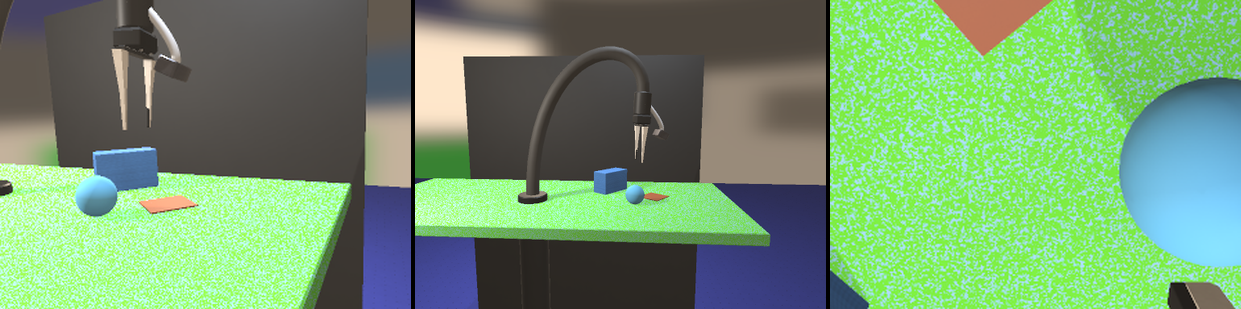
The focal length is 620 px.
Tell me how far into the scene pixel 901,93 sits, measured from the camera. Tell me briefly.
Depth: 20.4 centimetres.
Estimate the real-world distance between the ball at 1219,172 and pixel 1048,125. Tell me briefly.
I'd say 6.7 centimetres.
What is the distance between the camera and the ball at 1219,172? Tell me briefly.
16.6 centimetres.
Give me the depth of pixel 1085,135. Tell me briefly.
21.7 centimetres or so.
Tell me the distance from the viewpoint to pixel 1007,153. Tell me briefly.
Roughly 21.8 centimetres.
